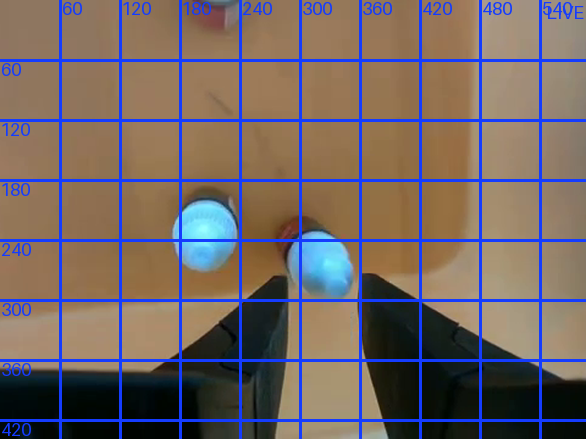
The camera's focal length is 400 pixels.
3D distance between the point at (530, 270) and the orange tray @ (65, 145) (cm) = 18.5
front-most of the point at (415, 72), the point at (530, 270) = point at (415, 72)
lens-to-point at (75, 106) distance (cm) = 12.4
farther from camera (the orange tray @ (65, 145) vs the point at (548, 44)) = point at (548, 44)
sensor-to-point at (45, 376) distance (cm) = 3.4
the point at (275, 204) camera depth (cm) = 14.3
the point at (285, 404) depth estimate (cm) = 16.1
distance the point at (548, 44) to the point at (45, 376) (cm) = 18.2
